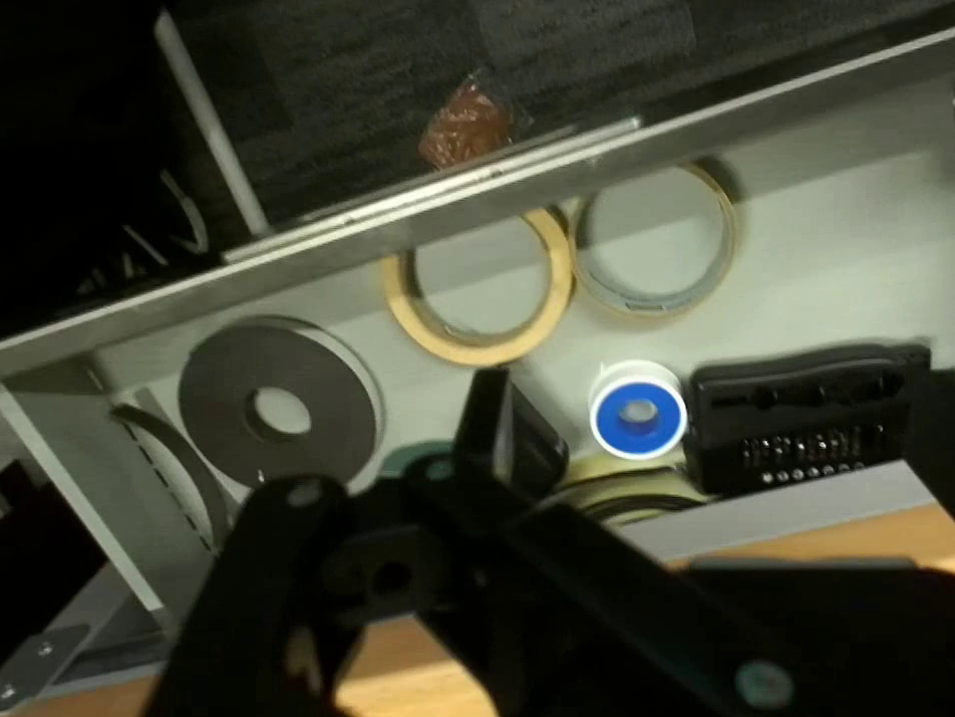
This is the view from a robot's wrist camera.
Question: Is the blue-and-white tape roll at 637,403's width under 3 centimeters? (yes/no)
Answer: No.

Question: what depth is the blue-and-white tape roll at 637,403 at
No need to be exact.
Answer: 42 centimeters.

